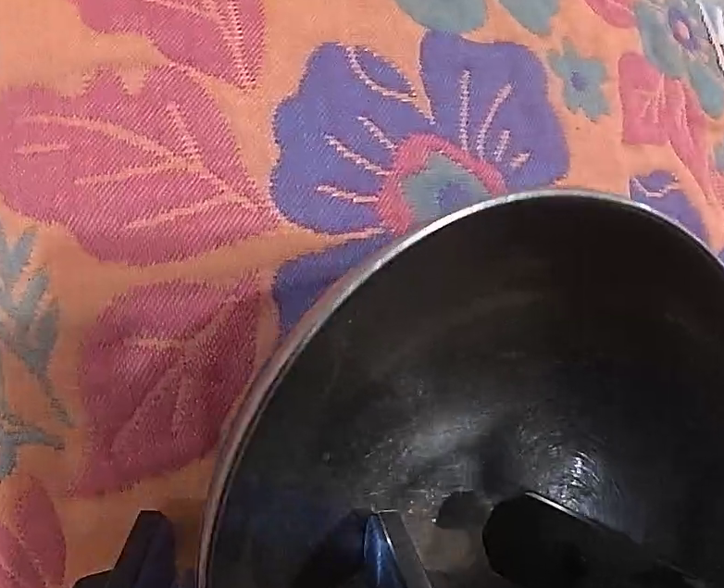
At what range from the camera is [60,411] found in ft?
0.359

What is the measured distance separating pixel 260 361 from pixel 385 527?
46 mm

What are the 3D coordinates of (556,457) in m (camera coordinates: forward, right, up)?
(0.128, 0.048, -0.037)

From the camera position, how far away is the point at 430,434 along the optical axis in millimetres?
124

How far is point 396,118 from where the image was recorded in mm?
142

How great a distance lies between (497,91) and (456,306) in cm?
7.4

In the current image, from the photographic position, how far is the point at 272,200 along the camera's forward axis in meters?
0.130

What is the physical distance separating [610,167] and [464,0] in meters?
0.067

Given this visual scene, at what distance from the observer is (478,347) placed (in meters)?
0.122

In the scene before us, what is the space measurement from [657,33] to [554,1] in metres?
0.055

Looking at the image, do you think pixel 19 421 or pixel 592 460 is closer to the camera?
pixel 19 421

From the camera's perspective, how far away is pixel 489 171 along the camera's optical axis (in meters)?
0.150

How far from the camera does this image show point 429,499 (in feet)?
0.409

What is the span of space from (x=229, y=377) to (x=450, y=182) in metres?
0.074

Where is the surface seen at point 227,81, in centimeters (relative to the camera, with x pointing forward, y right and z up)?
(12.8, -3.0, 5.2)

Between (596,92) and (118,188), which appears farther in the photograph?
(596,92)

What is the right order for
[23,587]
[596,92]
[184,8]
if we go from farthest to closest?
1. [596,92]
2. [184,8]
3. [23,587]

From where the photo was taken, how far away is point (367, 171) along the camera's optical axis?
0.452ft

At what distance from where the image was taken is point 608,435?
0.409 feet

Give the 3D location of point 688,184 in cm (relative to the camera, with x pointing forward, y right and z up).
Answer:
(18.2, 12.0, 4.3)

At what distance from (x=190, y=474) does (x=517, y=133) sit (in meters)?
0.125

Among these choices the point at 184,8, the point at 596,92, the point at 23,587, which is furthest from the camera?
the point at 596,92

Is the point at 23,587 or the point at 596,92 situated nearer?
the point at 23,587
